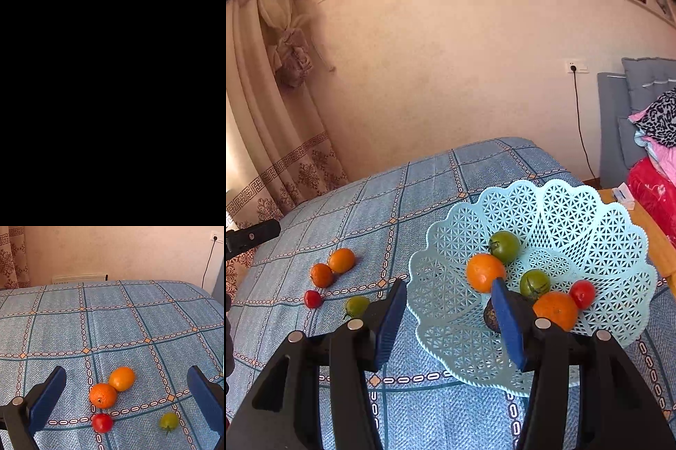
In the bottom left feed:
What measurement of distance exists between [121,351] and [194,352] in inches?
5.98

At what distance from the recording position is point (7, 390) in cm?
21.5

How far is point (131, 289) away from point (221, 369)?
13.46 inches

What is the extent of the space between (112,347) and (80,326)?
8.9 cm

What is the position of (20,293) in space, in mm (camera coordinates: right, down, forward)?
(-294, -132, 429)

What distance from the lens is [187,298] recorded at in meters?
0.44

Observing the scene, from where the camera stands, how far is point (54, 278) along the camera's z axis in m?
1.04

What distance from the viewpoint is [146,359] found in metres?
0.29

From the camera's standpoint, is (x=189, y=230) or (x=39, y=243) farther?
(x=189, y=230)

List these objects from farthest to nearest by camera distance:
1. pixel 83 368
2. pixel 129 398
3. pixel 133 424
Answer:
pixel 83 368 > pixel 129 398 > pixel 133 424

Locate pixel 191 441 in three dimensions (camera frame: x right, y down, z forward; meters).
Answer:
(0.113, 0.160, 0.179)

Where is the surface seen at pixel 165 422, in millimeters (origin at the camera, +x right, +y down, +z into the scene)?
(71, 119, 189)

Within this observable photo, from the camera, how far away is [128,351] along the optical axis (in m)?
0.30

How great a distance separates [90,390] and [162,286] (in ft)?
1.39

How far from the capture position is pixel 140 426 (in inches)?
8.05

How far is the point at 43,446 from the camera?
167 millimetres

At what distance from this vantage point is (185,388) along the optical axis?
24.5 cm

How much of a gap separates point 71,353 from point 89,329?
70 mm

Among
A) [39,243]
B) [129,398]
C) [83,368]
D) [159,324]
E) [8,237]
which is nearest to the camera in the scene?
[129,398]

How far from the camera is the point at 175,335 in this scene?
1.089 feet

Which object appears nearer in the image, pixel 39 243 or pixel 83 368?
pixel 83 368

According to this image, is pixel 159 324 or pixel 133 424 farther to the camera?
pixel 159 324

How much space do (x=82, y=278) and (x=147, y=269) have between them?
0.50 meters
